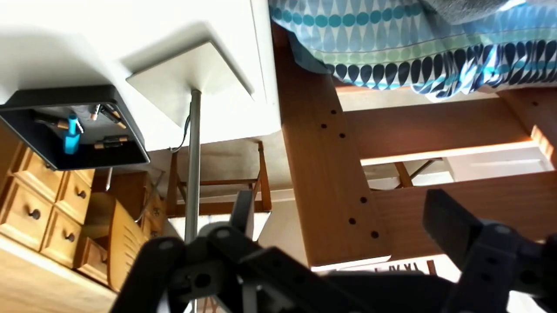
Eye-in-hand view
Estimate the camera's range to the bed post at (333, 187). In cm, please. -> 55.7
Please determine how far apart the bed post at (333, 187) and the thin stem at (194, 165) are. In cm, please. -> 24.5
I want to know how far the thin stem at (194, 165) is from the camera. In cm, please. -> 44.1
